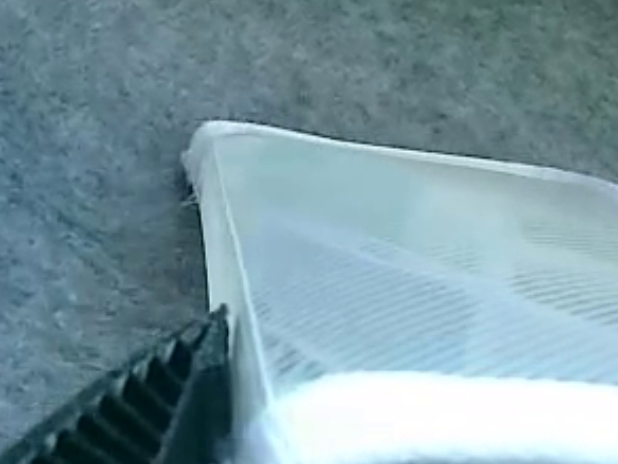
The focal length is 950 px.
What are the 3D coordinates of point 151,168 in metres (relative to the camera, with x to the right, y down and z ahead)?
(-0.051, -0.020, 0.306)

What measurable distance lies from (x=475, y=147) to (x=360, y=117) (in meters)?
0.043

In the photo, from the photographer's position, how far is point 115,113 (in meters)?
0.312

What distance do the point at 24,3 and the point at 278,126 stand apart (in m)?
0.097

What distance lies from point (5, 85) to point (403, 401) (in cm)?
24.2

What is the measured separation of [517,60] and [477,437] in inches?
11.63

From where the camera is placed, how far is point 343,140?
0.332m

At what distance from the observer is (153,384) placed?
117 millimetres

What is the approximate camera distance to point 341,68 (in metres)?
0.346

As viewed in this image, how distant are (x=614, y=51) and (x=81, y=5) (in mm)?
209

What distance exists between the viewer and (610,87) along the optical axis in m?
0.377

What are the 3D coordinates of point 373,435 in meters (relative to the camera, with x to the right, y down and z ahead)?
(0.006, 0.020, 0.095)

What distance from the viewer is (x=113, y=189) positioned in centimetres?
29.8

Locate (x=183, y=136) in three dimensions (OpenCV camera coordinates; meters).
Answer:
(-0.042, -0.032, 0.314)

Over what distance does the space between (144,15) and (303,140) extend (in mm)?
73

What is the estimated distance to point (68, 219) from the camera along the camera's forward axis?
29.0 centimetres

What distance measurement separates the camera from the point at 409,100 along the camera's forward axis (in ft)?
1.140

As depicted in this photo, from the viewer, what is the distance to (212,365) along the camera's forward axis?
122 mm
